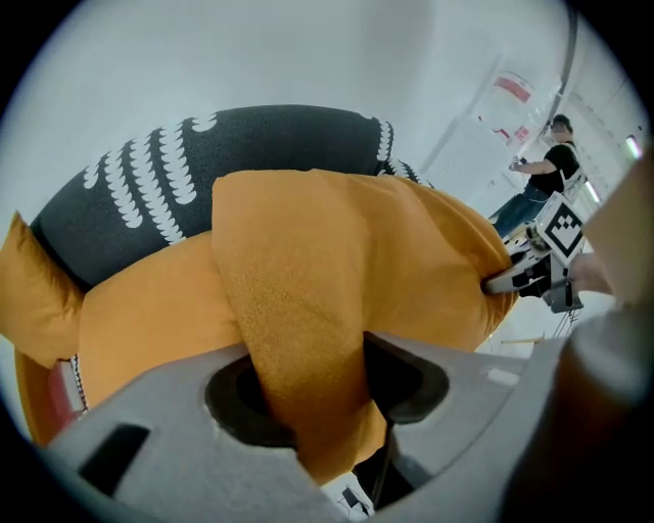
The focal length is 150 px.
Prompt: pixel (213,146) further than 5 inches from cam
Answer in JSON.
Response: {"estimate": true}

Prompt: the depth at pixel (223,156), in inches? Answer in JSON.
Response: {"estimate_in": 9.2}

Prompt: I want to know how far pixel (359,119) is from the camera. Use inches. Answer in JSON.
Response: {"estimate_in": 12.7}

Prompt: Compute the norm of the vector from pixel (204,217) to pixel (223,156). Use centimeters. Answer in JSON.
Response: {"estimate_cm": 13.9}

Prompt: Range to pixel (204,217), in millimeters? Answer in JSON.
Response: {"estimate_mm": 289}

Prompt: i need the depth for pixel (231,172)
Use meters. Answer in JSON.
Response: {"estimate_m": 0.261}

